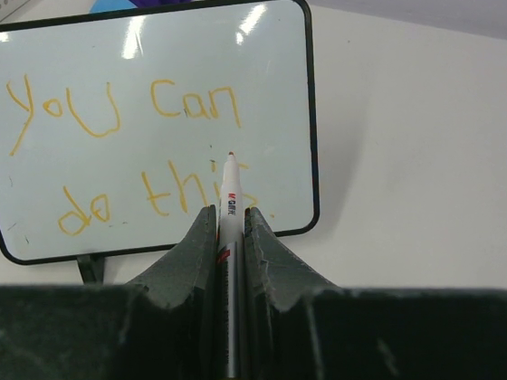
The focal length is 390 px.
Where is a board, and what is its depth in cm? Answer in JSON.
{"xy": [109, 101], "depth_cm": 32.2}
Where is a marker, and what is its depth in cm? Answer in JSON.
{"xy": [231, 343], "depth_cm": 8.6}
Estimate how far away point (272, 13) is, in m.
0.303
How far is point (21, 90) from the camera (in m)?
0.316
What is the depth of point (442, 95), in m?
0.514
